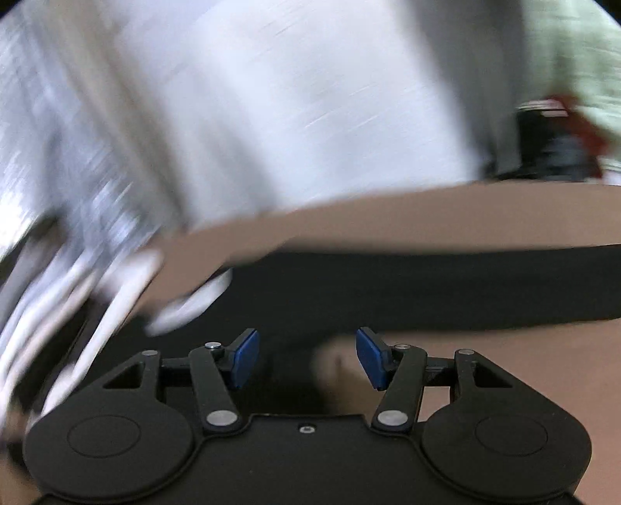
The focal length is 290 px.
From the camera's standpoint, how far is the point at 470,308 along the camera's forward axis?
233 millimetres

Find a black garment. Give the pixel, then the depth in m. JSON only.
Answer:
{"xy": [408, 288], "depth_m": 0.283}

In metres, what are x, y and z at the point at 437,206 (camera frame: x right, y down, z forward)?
(0.188, -0.089, 0.372)

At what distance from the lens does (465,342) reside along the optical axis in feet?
0.699

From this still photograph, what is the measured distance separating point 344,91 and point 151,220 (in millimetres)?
942

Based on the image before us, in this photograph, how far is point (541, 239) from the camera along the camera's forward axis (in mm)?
248

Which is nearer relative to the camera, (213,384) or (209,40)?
(213,384)

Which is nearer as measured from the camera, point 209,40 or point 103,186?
point 209,40

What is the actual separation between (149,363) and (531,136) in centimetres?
76.4

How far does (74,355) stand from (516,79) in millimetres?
1051

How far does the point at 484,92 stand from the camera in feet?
1.599

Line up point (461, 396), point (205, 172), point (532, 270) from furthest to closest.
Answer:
point (205, 172) > point (532, 270) > point (461, 396)

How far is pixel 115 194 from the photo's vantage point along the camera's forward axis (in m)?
0.964

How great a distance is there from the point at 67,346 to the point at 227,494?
575mm

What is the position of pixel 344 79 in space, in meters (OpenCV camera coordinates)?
(0.082, -0.377, 0.485)

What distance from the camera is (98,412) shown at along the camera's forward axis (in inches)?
1.95

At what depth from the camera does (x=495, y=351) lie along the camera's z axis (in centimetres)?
19.5

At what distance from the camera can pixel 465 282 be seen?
0.842 feet
